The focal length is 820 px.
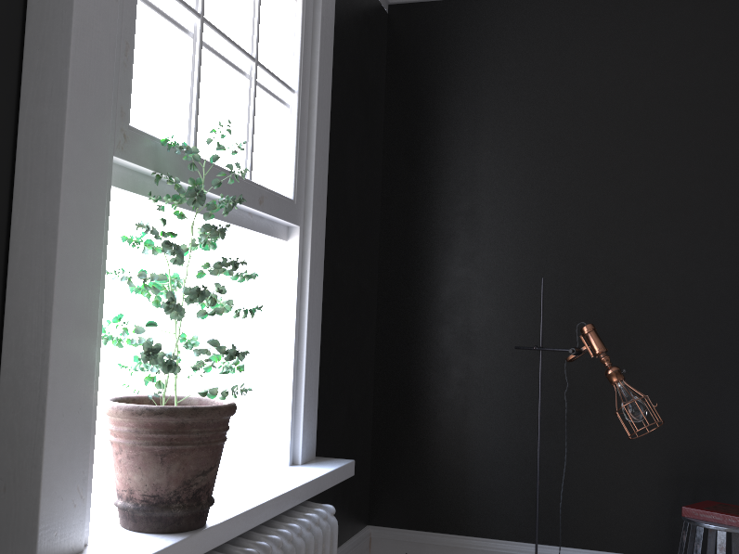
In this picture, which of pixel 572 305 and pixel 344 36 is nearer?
pixel 344 36

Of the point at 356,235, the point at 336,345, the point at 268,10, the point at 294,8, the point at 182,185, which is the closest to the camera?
the point at 182,185

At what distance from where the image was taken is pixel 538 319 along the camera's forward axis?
474cm

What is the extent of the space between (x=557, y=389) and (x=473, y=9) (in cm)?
232

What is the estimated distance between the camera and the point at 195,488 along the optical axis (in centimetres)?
222

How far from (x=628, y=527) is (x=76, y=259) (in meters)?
3.62

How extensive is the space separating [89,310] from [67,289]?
4.1 inches

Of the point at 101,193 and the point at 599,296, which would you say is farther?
the point at 599,296

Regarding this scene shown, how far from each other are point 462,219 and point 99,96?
314 centimetres

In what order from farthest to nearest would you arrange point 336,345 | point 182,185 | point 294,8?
1. point 336,345
2. point 294,8
3. point 182,185

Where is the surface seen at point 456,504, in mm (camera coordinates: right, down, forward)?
(502, 1316, 4785)

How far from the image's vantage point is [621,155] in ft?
15.4

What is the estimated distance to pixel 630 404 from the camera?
3.78 m

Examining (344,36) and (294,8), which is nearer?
(294,8)

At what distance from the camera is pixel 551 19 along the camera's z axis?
15.9ft

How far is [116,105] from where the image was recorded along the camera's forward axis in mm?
2135

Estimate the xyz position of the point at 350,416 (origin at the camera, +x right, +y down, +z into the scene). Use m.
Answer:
(-0.11, 0.77, 4.54)

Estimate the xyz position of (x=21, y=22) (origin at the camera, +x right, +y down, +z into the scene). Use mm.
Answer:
(-828, -606, 1941)

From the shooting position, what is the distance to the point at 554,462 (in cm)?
466

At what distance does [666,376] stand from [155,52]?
10.9 ft

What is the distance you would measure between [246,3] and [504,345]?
260cm

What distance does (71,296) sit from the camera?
1921 millimetres

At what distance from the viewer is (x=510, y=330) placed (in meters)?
4.78
